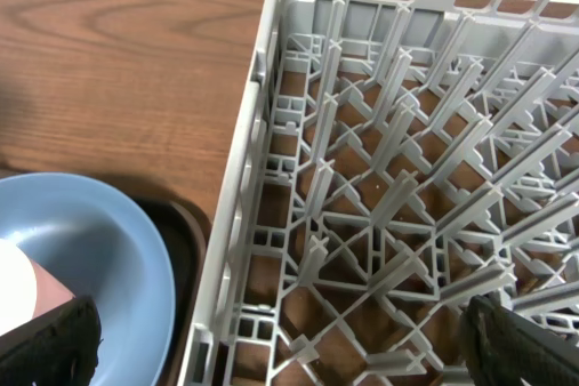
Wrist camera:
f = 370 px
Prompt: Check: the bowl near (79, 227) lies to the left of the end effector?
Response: Yep.

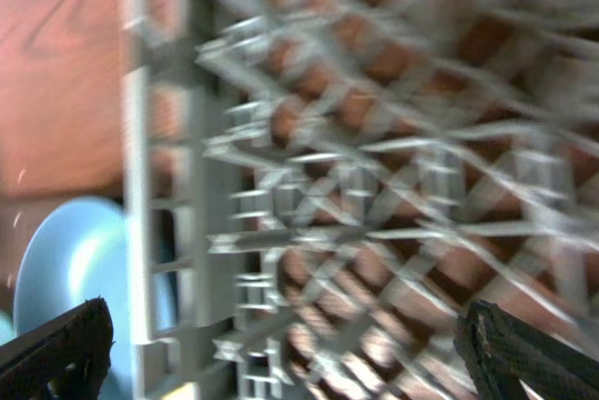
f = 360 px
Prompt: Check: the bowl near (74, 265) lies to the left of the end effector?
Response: Yep.

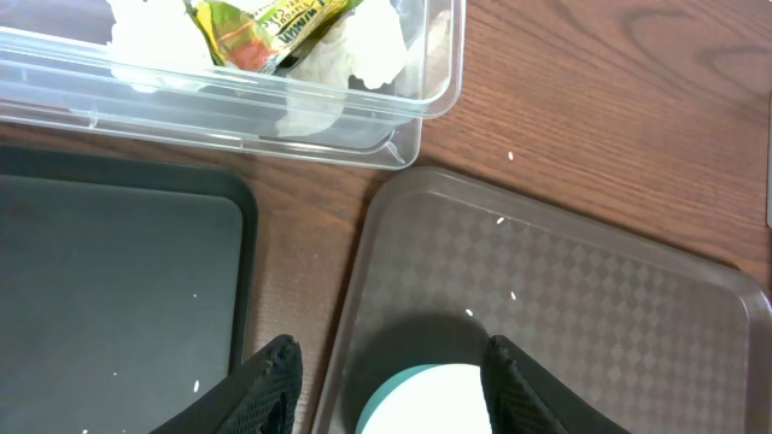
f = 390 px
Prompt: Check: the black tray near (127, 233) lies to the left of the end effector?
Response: Yep.

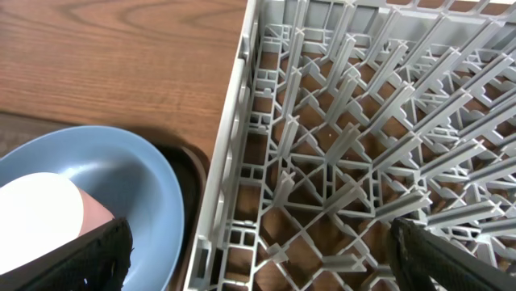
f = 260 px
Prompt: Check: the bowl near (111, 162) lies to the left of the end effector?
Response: Yep.

